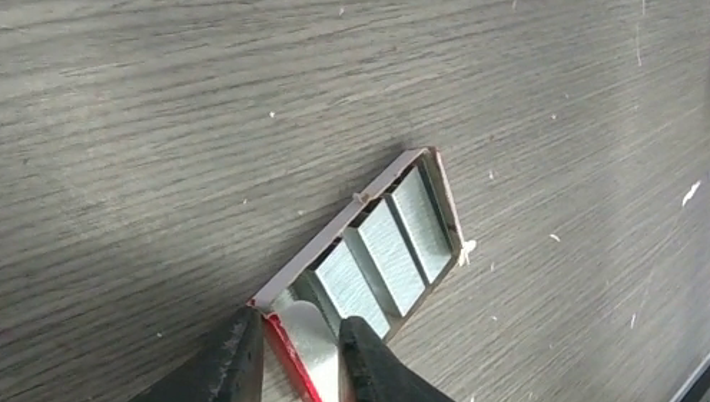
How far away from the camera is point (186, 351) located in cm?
13.6

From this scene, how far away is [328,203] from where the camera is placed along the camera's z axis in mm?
163

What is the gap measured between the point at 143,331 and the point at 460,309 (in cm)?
12.3

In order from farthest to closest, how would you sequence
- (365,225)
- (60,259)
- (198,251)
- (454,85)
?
(454,85)
(365,225)
(198,251)
(60,259)

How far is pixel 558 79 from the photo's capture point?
242 mm

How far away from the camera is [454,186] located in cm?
20.3

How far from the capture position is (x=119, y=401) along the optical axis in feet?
0.41

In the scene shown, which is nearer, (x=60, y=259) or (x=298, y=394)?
(x=60, y=259)

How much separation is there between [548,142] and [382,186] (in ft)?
0.33

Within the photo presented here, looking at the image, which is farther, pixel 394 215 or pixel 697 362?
pixel 697 362

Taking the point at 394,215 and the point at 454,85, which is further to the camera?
the point at 454,85

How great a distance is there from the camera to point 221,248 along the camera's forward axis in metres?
0.14

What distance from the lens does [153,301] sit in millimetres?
128

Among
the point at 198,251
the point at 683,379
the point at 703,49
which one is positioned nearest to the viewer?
the point at 198,251

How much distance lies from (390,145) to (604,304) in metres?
0.19

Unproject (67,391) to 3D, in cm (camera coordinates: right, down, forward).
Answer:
(-5.7, 3.8, 11.6)

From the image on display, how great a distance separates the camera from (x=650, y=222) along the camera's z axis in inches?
13.49

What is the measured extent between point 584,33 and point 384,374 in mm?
196

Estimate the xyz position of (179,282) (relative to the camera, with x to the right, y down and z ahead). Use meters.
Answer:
(-0.039, 0.018, 0.132)

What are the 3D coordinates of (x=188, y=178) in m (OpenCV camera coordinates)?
(-0.036, -0.005, 0.130)

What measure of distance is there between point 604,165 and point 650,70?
5.6 cm

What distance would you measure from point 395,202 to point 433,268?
0.095 ft

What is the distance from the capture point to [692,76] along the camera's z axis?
13.67 inches
